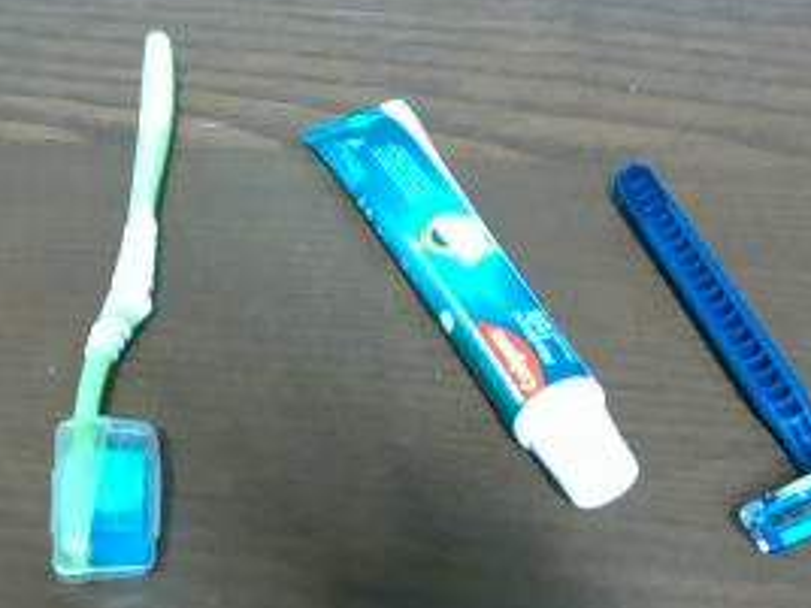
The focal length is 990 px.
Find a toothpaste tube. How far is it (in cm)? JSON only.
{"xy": [379, 152], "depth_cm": 26.9}
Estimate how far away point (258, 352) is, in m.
0.252
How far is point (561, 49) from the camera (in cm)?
32.0
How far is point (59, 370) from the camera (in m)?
0.251
